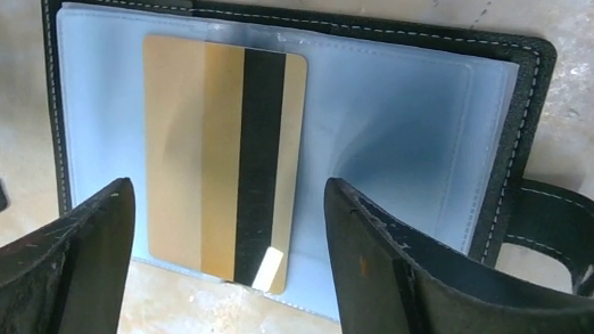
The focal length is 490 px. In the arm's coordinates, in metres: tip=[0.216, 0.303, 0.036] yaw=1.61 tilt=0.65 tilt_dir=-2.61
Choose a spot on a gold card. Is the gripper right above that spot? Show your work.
Gold card: pixel (223, 89)
Going straight down, the gripper lands at: (247, 166)
Offset right in the image ~ -0.008 m
Offset up in the image ~ 0.025 m
Image right, in the arm's axes = (cos(yaw), sin(yaw)) = (cos(1.61), sin(1.61)) = (-0.039, 0.999)
Image up, in the arm's axes = (-sin(yaw), cos(yaw)) = (-0.999, -0.039)
Move = offset right * image right + offset up * image up = -0.008 * (-0.039, 0.999) + 0.025 * (-0.999, -0.039) = (-0.025, -0.009) m
Goal = tip + move = (0.216, 0.303) + (-0.025, -0.009) = (0.191, 0.294) m
Length of the move = sqrt((-0.025)**2 + (-0.009)**2) = 0.027 m
Lined up (within 0.02 m)? 0.027 >= 0.02, so no
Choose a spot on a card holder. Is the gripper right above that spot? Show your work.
Card holder: pixel (425, 92)
Going straight down, the gripper lands at: (247, 166)
Offset right in the image ~ 0.053 m
Offset up in the image ~ 0.030 m
Image right, in the arm's axes = (cos(yaw), sin(yaw)) = (cos(1.61), sin(1.61)) = (-0.039, 0.999)
Image up, in the arm's axes = (-sin(yaw), cos(yaw)) = (-0.999, -0.039)
Move = offset right * image right + offset up * image up = 0.053 * (-0.039, 0.999) + 0.030 * (-0.999, -0.039) = (-0.032, 0.052) m
Goal = tip + move = (0.216, 0.303) + (-0.032, 0.052) = (0.184, 0.355) m
Length of the move = sqrt((-0.032)**2 + 0.052**2) = 0.061 m
Lined up (within 0.02 m)? 0.061 >= 0.02, so no
